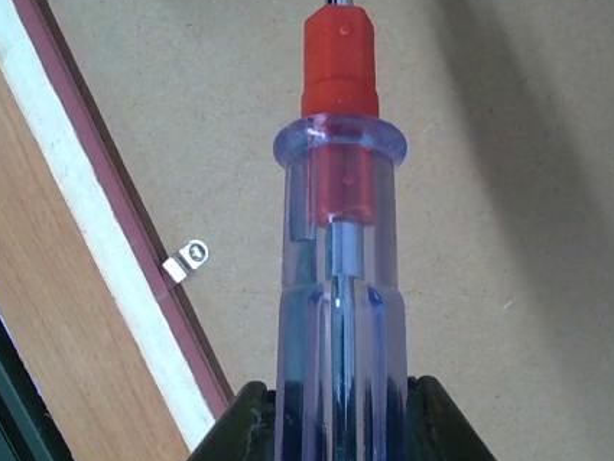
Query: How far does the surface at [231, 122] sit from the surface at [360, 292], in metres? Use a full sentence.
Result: Between the surface at [360, 292] and the surface at [231, 122], the distance is 0.096 metres.
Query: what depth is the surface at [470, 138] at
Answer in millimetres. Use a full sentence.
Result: Along the camera's viewing axis, the surface at [470, 138] is 149 millimetres out.
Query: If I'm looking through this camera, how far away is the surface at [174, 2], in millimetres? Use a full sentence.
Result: Seen from the camera, the surface at [174, 2] lies at a depth of 161 millimetres.
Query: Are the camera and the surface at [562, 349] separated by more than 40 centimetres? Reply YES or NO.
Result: NO
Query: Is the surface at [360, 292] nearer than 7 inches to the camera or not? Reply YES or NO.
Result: YES
